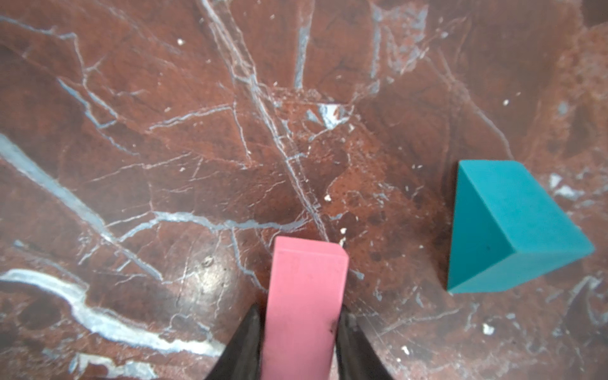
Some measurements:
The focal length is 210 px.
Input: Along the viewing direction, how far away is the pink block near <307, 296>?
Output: 8.1 cm
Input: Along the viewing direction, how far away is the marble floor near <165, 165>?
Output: 8.9 cm
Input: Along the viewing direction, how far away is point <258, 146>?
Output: 9.0 cm
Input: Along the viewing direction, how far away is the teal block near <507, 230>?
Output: 7.6 cm
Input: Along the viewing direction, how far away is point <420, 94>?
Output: 9.2 cm
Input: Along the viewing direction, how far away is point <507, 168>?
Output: 9.4 cm
